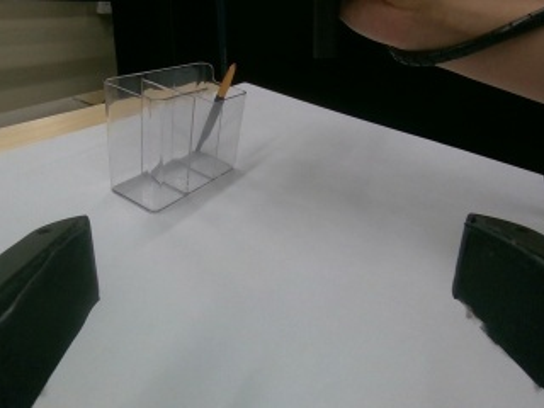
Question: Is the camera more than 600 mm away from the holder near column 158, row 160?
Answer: no

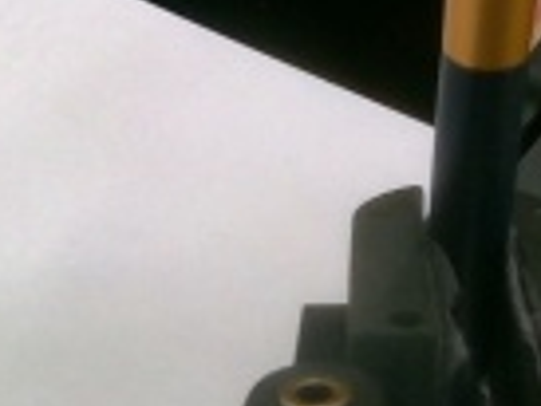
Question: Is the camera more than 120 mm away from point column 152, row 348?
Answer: yes

